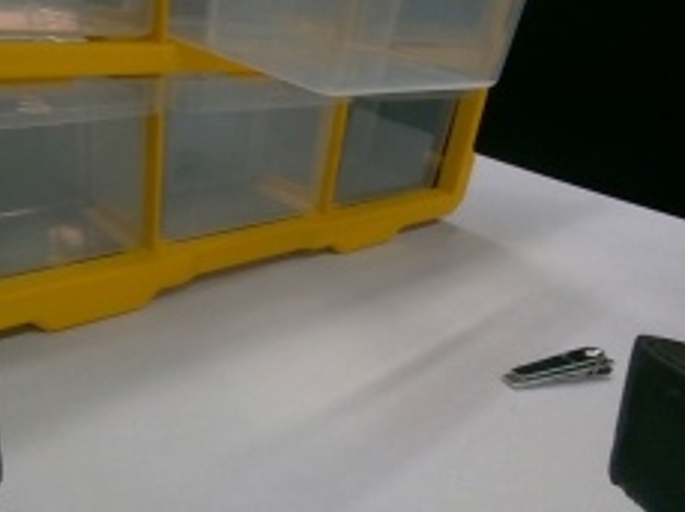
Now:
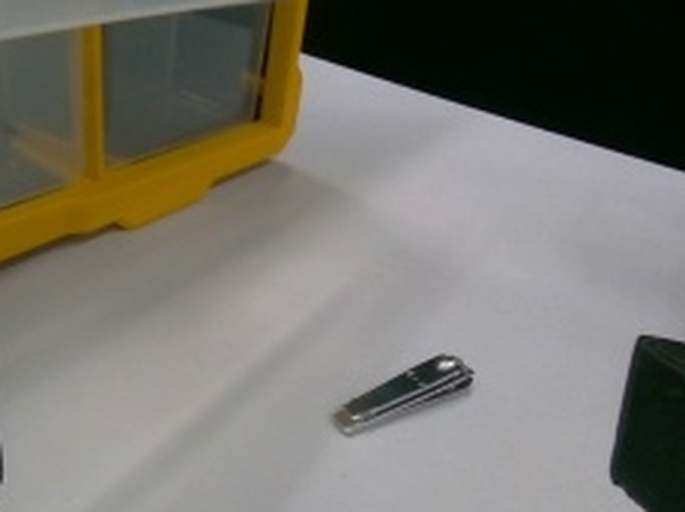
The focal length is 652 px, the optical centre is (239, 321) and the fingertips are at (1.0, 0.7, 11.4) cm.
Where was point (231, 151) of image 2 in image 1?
[415, 206]
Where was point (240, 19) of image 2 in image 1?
[420, 122]
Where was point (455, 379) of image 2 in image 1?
[598, 364]
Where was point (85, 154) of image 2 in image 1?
[320, 193]
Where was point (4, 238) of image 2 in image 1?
[262, 244]
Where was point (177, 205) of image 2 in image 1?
[373, 241]
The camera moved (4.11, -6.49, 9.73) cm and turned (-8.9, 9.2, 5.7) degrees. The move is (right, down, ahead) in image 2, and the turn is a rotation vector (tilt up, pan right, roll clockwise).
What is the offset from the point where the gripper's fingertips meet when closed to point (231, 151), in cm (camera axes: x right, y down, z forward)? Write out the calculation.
Same point in image 1: (415, 206)
Lens distortion: small
Corrected for the turn = (415, 206) rotated by (8.9, -9.2, -5.7) degrees = (294, 90)
Shift in x = 294 − 231 = 63 px
Pixels from centre = 294 − 239 = 55 px
Depth = (focal length × move right − pixels from centre × move ahead) / shift = (652 × 4.11 − 55 × 9.73) / 63 = (2679.72 − 535.15) / 63 = 2144.57 / 63 = 34.0 cm
Right of the camera = (x − centre x) × depth / focal length = (231 − 239) × 34.0 / 652 = -0.4 cm
Down from the camera = (y − centre y) × depth / focal length = (151 − 321) × 34.0 / 652 = -8.9 cm
Offset = (right, down, depth) − fingertips = (-0.4, -8.9, 34.0) − (1.0, 0.7, 11.4) = (-1.4, -9.6, 22.6) cm
Would the fingertips close on that exact spot? no
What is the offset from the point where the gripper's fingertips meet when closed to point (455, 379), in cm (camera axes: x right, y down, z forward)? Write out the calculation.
Same point in image 1: (598, 364)
Lens distortion: small
Corrected for the turn = (598, 364) rotated by (8.9, -9.2, -5.7) degrees = (471, 234)
Shift in y = 234 − 379 = -145 px
Pixels from centre = 234 − 321 = -87 px
Depth = (focal length × move down − pixels from centre × move ahead) / shift = (652 × (-6.49) − (-87) × 9.73) / (-145) = (-4231.48 − (-846.51)) / (-145) = -3384.97 / (-145) = 23.3 cm
Right of the camera = (x − centre x) × depth / focal length = (455 − 239) × 23.3 / 652 = 7.7 cm
Down from the camera = (y − centre y) × depth / focal length = (379 − 321) × 23.3 / 652 = 2.1 cm
Offset = (right, down, depth) − fingertips = (7.7, 2.1, 23.3) − (1.0, 0.7, 11.4) = (6.7, 1.4, 11.9) cm
Would the fingertips close on that exact spot? no
